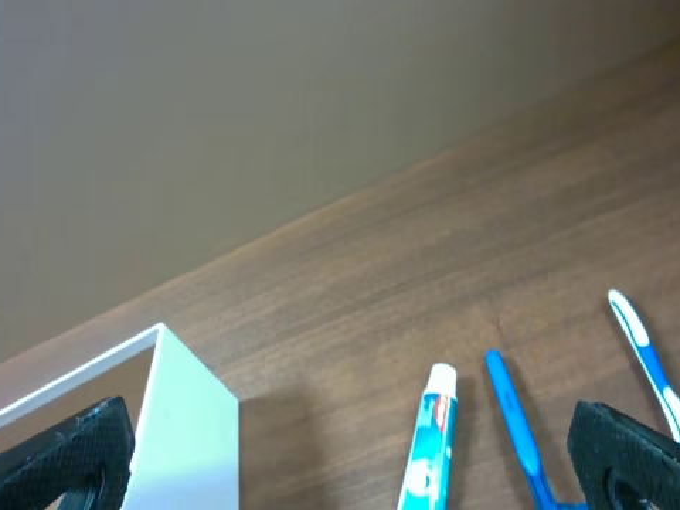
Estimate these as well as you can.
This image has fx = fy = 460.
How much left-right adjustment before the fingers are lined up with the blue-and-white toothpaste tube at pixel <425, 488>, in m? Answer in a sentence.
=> The lateral move that lines the hand up with the blue-and-white toothpaste tube at pixel <425, 488> is 0.034 m right.
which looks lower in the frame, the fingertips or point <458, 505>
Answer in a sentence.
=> Point <458, 505> is lower in the frame.
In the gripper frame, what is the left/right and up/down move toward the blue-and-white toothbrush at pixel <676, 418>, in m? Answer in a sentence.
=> It's 0.157 m right and 0.099 m down in the gripper's frame.
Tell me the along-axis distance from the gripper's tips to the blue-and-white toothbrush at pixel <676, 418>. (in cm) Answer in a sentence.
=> The approach depth from the fingertips to the blue-and-white toothbrush at pixel <676, 418> is about 10.3 cm.
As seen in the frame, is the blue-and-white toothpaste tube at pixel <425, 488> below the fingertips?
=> Yes.
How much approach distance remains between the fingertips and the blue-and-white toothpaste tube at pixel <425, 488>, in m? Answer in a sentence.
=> Moving straight along its axis, the tool tip reaches the level of the blue-and-white toothpaste tube at pixel <425, 488> after 0.103 m.
